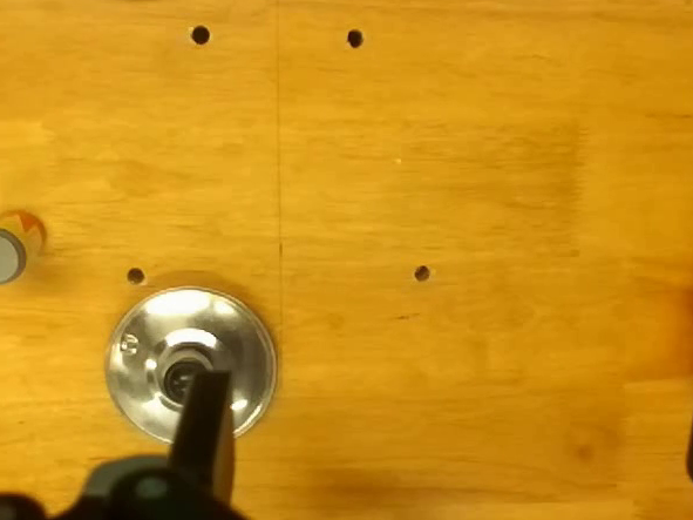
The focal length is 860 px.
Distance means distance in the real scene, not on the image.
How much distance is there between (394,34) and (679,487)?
1.049ft

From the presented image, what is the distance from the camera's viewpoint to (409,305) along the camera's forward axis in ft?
1.596

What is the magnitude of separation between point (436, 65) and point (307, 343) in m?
0.166

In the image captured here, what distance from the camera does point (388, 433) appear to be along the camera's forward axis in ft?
1.648

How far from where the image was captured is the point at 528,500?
1.706ft

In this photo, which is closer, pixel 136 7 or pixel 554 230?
pixel 136 7

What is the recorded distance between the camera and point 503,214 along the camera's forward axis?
0.480 m

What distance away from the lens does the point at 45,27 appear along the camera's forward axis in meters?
0.440

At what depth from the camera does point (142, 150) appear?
1.497 ft

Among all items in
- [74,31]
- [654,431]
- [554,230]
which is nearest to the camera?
[74,31]

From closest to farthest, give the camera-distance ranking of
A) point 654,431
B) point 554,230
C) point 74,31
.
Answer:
point 74,31, point 554,230, point 654,431

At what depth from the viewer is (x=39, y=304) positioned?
46.8cm

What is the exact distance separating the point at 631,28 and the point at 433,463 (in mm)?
264

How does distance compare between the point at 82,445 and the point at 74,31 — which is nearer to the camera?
the point at 74,31

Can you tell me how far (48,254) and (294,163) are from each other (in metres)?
0.143

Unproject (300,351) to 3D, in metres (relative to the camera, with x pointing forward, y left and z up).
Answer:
(0.486, 0.026, -0.052)

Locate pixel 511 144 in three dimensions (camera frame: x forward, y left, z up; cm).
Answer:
(47.3, -8.9, 6.2)

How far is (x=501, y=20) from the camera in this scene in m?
0.459

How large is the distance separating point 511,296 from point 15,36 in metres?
0.299

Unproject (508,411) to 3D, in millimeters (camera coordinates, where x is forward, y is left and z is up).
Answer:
(506, -95, -89)

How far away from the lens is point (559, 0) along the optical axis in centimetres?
46.0

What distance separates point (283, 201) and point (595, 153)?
172mm

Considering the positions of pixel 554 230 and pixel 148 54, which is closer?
pixel 148 54
